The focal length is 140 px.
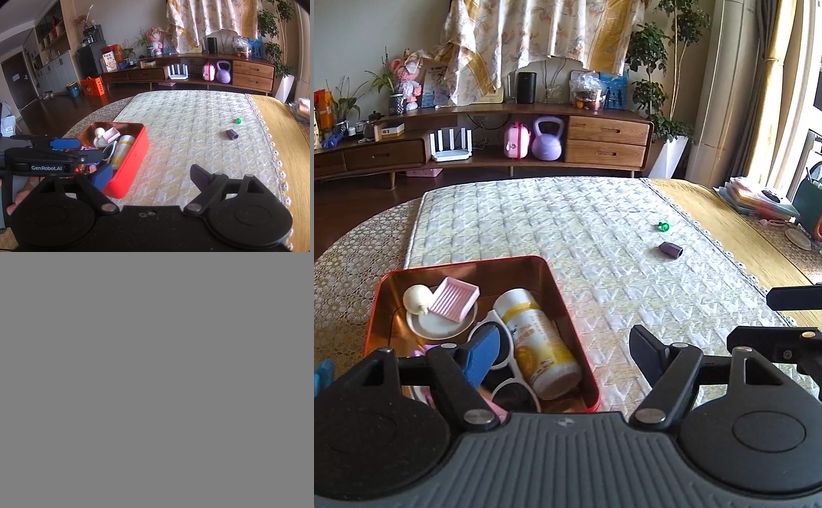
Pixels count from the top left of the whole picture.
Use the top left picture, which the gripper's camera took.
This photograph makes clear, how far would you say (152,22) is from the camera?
1.591 meters

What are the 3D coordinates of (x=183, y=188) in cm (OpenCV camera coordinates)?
(6.3, 11.1, 26.7)

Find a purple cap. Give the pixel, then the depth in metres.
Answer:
(232,134), 0.341 metres

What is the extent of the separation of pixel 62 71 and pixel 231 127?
3.460m

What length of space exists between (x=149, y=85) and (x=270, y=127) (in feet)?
6.302

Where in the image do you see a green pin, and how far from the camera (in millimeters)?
(238, 121), 384 millimeters

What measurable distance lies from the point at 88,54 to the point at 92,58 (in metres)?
0.118

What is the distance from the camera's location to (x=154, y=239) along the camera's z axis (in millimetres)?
40

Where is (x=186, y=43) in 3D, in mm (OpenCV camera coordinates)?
(430, -1119, 1536)

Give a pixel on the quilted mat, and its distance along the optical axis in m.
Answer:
(184, 120), 0.451 m

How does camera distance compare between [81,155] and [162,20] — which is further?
[162,20]

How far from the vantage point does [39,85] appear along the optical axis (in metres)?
3.607

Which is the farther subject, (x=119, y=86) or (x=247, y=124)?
(x=119, y=86)

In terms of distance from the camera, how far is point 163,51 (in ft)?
5.890

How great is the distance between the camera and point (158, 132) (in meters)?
0.426

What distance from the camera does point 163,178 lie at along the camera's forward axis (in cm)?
29.6

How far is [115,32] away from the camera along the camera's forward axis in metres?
1.914

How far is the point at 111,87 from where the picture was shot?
2.412 metres

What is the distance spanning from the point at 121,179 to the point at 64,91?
3.634 metres

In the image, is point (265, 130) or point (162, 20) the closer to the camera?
point (265, 130)
